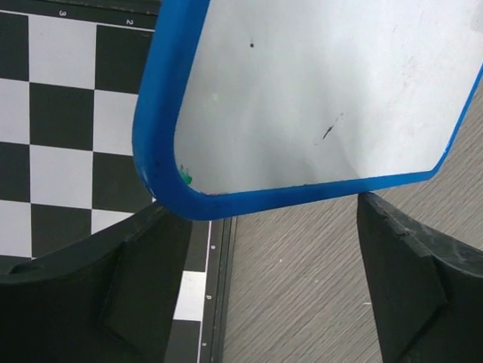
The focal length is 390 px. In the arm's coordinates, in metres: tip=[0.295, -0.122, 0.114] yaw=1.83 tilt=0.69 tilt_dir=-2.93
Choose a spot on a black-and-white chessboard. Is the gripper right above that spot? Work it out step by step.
Black-and-white chessboard: pixel (25, 53)
Going straight down, the gripper lands at: (270, 155)
Offset right in the picture ≈ -0.134 m
Offset up in the picture ≈ 0.059 m
Picture right, in the arm's axes = (cos(yaw), sin(yaw)) = (cos(1.83), sin(1.83)) = (-0.256, 0.967)
Picture up, in the arm's axes = (-sin(yaw), cos(yaw)) = (-0.967, -0.256)
Move = offset right · picture right + offset up · picture up = -0.134 · (-0.256, 0.967) + 0.059 · (-0.967, -0.256) = (-0.023, -0.145) m
Goal = tip + move = (0.295, -0.122) + (-0.023, -0.145) = (0.272, -0.267) m
Length of the move = √((-0.023)² + (-0.145)²) = 0.147 m
Lined up (within 0.02 m)? 0.147 ≥ 0.02, so no
